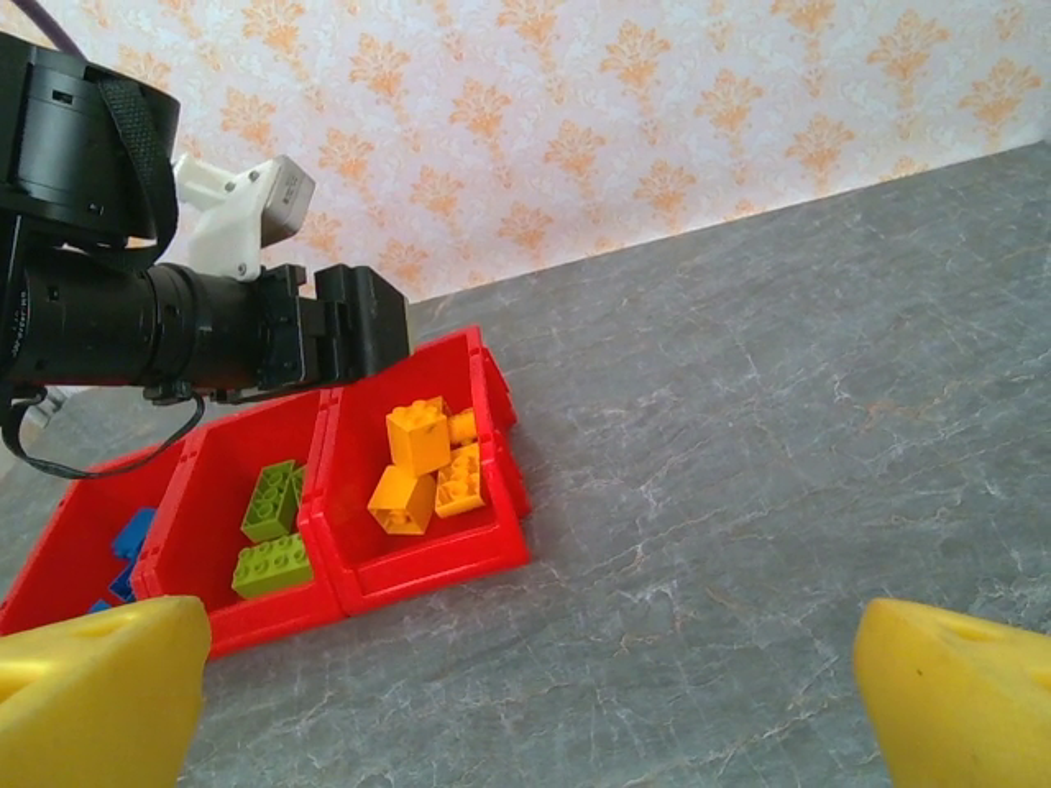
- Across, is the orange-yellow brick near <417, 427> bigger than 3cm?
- yes
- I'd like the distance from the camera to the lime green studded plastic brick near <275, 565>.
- 44.8cm
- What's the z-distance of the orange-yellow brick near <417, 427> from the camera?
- 46.7cm
